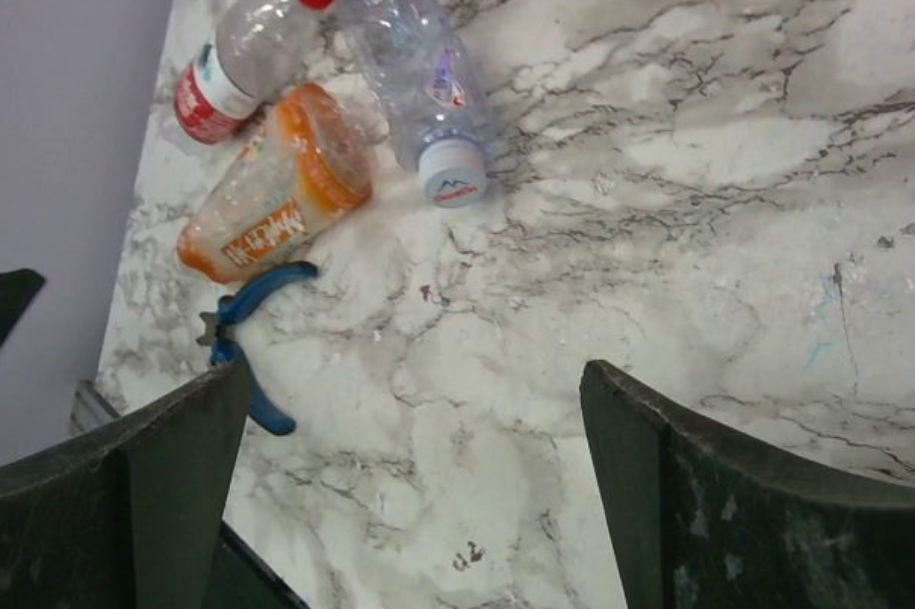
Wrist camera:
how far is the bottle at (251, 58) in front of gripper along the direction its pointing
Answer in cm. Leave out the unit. 32.7
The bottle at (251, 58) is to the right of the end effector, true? no
